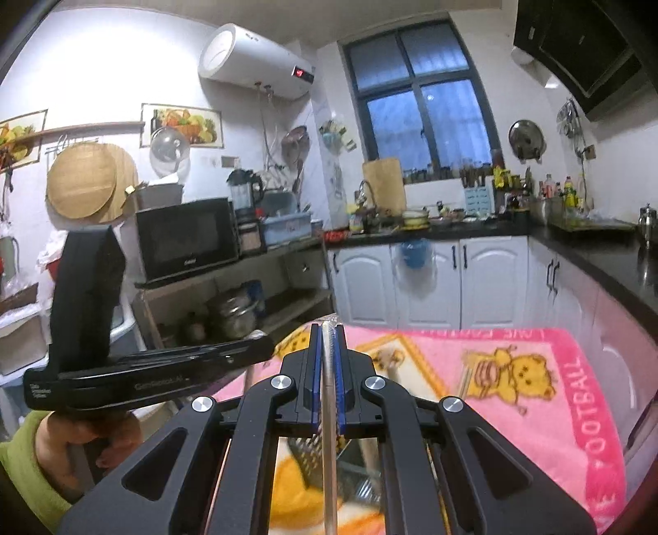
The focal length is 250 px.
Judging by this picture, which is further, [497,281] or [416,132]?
[416,132]

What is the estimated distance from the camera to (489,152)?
150.1 centimetres

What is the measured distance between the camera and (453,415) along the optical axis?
59 mm

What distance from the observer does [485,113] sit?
1388 mm

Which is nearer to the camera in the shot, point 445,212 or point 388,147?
point 445,212

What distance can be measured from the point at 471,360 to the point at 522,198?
4.781 feet

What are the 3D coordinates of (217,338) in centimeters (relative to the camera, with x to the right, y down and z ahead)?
(-52.4, 32.4, 109.9)

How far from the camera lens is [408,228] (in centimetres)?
147.0

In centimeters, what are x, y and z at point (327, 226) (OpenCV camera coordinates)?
(0.1, -34.1, 193.7)

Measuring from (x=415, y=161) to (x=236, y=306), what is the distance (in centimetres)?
172.1

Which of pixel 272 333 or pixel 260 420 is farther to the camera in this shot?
pixel 272 333

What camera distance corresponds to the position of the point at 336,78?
182.8 centimetres

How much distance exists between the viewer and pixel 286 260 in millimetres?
1852

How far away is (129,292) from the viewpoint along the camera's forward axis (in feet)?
2.36

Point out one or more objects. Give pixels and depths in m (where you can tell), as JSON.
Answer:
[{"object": "dark mesh utensil", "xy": [309, 457]}, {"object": "green sleeve", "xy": [26, 468]}, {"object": "microwave", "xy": [185, 239], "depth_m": 0.835}]

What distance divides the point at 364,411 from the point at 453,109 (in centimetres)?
225.1

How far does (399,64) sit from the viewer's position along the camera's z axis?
1644 millimetres

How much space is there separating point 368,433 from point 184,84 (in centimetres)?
182.6
